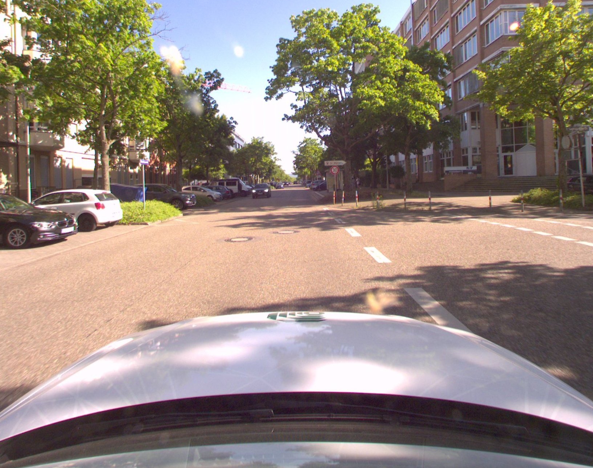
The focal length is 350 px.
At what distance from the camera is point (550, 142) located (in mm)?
26853

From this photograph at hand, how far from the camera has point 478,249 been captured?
24.1 ft

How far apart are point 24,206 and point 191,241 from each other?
5.67m

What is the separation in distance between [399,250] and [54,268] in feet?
22.7

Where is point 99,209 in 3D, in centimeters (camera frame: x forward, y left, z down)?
(1220, 688, -86)

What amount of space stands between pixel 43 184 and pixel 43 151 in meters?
2.53

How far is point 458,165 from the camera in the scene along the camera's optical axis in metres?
35.5

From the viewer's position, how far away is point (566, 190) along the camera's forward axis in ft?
54.1

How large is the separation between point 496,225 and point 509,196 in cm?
1324

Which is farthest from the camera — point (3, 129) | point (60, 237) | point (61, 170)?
point (61, 170)

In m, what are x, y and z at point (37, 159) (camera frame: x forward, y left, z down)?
(24.20, 18.45, -5.25)

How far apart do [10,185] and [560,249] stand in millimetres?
28145

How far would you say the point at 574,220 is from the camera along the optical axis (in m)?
11.1

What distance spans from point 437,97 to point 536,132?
13179mm

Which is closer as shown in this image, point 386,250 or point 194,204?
point 386,250

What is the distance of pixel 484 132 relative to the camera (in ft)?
98.0

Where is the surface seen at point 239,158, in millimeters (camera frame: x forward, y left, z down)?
(63536, 10623, -13825)

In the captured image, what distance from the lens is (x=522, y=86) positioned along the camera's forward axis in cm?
1347

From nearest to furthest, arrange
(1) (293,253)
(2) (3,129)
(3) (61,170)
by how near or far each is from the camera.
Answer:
1. (1) (293,253)
2. (2) (3,129)
3. (3) (61,170)

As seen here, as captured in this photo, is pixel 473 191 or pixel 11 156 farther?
pixel 473 191

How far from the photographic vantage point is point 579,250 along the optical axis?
22.8ft

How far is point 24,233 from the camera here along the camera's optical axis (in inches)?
361

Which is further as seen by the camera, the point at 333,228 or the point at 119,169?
the point at 119,169
